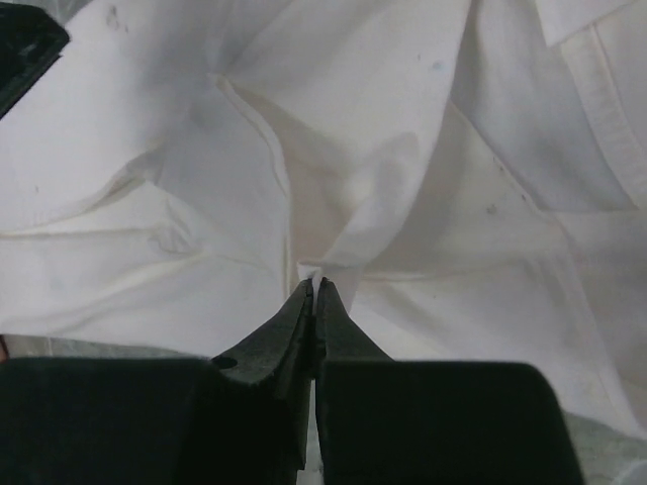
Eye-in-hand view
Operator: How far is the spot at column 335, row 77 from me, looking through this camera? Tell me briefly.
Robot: Approximately 18.3 cm.
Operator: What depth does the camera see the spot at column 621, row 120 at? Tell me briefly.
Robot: I'd estimate 13.7 cm.
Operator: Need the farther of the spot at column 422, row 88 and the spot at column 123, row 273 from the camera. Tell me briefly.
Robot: The spot at column 123, row 273 sits farther back.
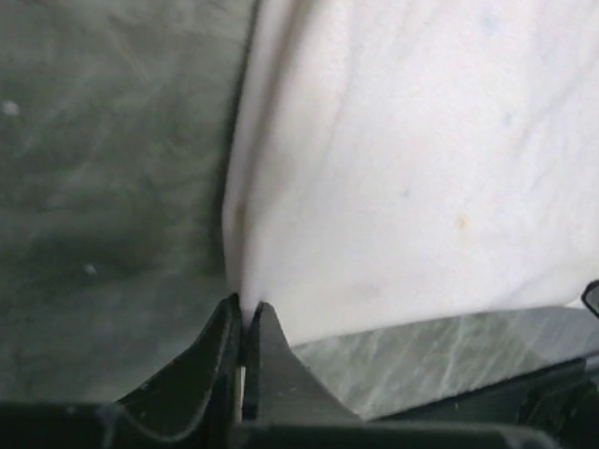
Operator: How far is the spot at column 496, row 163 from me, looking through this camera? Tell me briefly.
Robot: Approximately 23.4 cm.
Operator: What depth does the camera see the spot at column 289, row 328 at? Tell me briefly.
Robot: I'd estimate 18.4 cm.
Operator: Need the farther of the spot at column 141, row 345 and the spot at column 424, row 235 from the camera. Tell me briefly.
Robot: The spot at column 424, row 235 sits farther back.
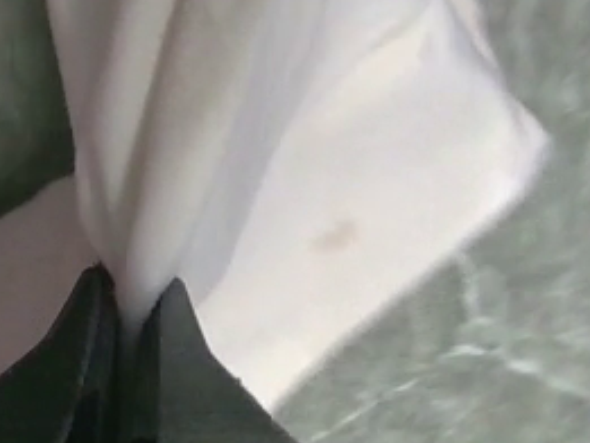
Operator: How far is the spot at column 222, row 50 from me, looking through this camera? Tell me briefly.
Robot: Approximately 13.3 cm.
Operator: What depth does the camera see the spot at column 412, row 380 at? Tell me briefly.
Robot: I'd estimate 40.9 cm.
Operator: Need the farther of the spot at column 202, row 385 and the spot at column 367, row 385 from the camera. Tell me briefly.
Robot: The spot at column 367, row 385 sits farther back.
